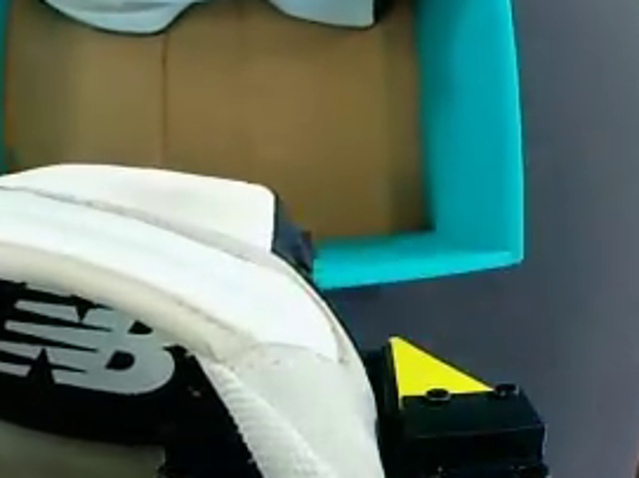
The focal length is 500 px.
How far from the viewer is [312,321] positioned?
0.255 ft

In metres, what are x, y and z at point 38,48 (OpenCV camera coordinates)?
(-0.230, -0.143, 0.333)

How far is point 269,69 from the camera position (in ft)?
1.21

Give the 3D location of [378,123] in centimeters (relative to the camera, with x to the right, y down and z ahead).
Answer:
(4.7, -9.3, 39.1)

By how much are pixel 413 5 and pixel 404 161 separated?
0.13m

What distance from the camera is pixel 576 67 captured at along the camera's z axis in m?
0.43

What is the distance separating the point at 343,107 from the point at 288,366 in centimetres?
33.8

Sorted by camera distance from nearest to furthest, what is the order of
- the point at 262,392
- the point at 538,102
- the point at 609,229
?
the point at 262,392
the point at 538,102
the point at 609,229

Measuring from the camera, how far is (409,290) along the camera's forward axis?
421 mm

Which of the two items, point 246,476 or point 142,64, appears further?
point 142,64

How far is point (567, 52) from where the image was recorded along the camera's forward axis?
423 millimetres

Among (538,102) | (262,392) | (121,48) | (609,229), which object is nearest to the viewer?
(262,392)

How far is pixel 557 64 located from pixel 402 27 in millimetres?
169

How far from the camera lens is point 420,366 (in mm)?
104

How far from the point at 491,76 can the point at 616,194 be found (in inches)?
10.67

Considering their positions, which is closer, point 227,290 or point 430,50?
point 227,290

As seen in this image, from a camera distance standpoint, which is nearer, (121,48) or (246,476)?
(246,476)

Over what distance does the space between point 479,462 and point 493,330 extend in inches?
15.37

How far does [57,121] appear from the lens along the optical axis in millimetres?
345

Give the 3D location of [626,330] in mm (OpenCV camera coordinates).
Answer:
(340, 117, 480)

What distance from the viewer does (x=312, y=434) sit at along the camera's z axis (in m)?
0.07

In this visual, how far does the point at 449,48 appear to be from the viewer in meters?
0.33

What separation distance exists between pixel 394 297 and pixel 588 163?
0.24 m
